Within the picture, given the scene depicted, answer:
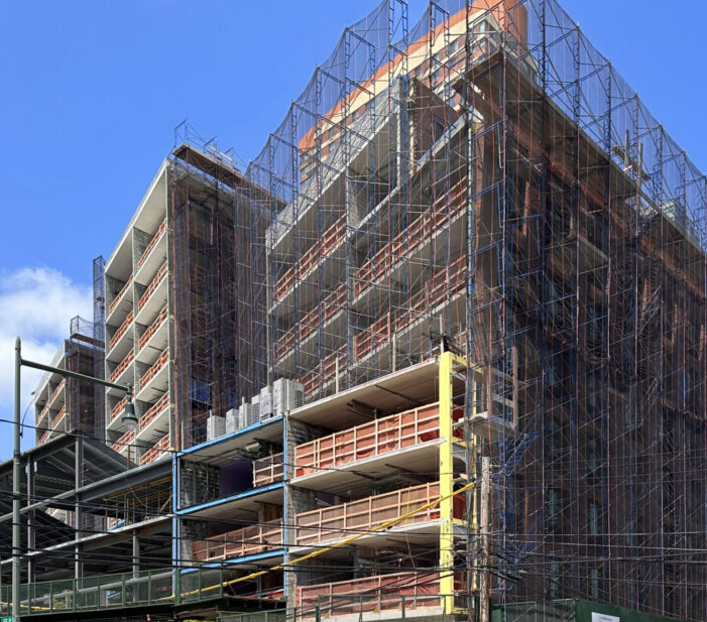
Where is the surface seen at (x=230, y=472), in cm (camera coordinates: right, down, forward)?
(-616, 809, 5216)

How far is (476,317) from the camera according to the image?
38.5 meters

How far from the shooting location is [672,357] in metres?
48.1

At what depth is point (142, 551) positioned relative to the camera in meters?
56.0

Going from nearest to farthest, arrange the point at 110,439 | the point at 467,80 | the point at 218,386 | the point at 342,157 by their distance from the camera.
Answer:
the point at 467,80, the point at 342,157, the point at 218,386, the point at 110,439

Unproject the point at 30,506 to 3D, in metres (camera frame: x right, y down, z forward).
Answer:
(-15.38, 9.34, 49.93)

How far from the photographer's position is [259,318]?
2002 inches

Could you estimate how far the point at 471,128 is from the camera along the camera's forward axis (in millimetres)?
40613

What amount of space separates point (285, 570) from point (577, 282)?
54.5 feet

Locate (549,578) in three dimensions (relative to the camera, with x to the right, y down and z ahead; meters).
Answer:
(7.07, 9.66, 37.05)

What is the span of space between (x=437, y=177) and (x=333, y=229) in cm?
703

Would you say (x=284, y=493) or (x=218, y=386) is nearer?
(x=284, y=493)

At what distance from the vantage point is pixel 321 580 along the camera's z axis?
44306mm

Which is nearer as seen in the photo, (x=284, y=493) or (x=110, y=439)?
(x=284, y=493)

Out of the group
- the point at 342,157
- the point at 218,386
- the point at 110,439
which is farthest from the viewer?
the point at 110,439

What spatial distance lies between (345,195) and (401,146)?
4.68 m

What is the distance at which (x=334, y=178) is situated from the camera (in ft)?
158

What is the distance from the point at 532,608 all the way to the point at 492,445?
851 cm

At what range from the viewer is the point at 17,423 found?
86.8 ft

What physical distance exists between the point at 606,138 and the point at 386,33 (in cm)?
1085

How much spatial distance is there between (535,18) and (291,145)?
13738mm

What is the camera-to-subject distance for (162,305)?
65.9m

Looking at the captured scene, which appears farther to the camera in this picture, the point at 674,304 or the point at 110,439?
the point at 110,439
